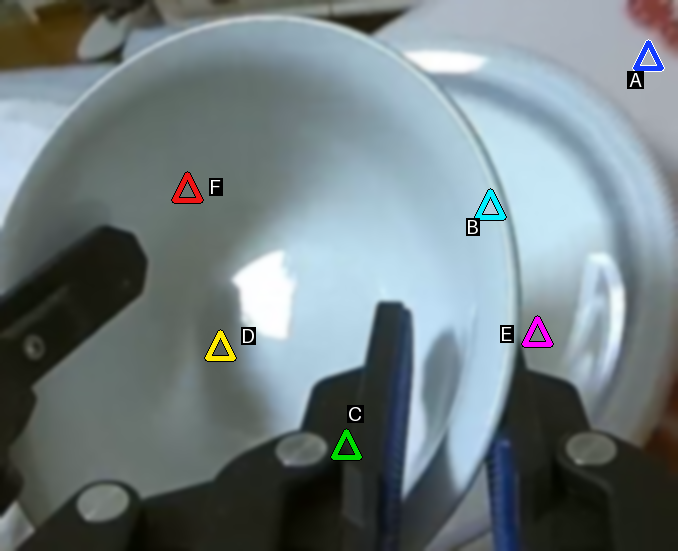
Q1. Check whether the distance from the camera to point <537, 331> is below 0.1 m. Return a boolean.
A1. false

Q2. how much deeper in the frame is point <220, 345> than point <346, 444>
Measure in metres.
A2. about 0.068 m

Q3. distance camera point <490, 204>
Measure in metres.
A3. about 0.093 m

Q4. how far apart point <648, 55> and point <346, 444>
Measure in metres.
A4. about 0.233 m

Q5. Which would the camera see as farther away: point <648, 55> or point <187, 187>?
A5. point <648, 55>

